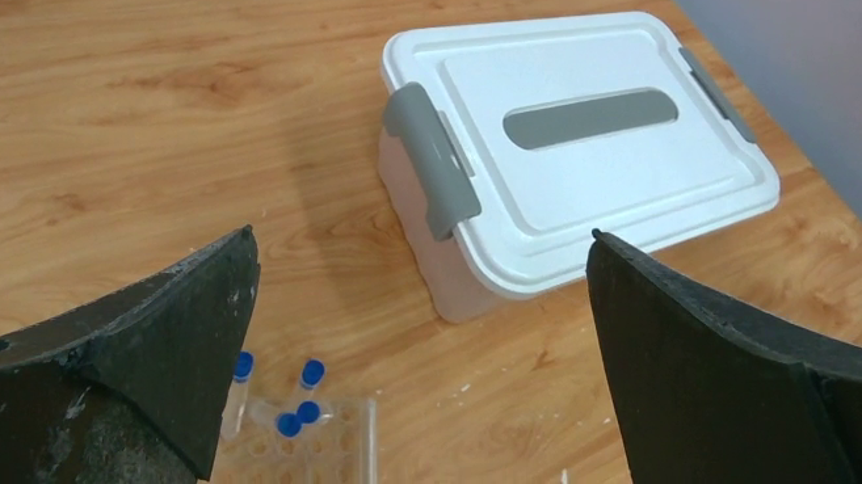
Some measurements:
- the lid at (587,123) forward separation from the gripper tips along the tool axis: 22 cm
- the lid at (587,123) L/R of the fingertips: right
